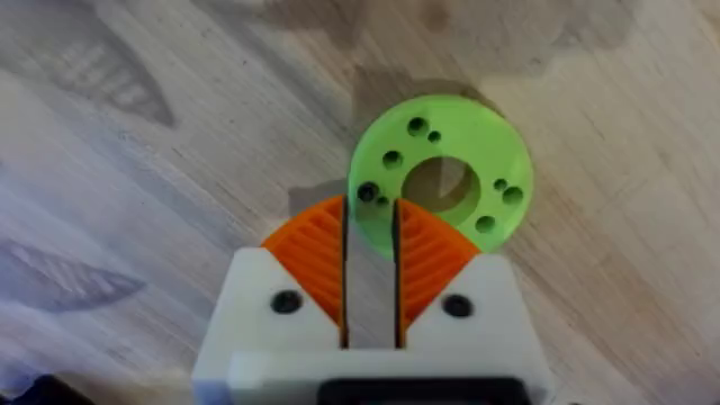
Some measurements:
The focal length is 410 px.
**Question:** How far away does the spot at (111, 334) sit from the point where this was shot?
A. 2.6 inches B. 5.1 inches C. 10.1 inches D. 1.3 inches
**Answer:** C

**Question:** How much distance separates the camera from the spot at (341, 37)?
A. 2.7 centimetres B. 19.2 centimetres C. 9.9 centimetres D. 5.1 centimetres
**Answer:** B

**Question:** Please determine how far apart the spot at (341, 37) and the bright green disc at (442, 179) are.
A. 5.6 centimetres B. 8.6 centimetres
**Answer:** B

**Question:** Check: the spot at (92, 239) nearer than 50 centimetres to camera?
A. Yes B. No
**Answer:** A

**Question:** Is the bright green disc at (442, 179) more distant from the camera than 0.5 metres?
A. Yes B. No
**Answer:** B

